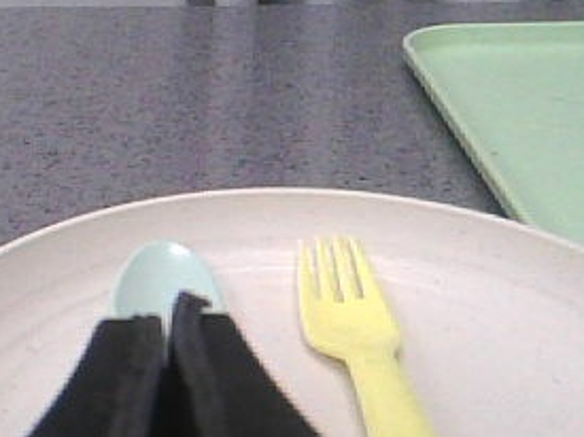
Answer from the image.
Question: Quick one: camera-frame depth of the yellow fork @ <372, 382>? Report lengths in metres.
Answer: The yellow fork @ <372, 382> sits about 0.266 m away.

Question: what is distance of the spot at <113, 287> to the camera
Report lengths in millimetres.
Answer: Estimated at 298 mm.

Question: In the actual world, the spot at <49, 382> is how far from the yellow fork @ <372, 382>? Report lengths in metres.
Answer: My estimate is 0.083 m.

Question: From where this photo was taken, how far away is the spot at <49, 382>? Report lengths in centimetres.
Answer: About 27.1 cm from the camera.

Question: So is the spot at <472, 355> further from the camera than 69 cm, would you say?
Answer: No

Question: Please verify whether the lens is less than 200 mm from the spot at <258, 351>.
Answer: No

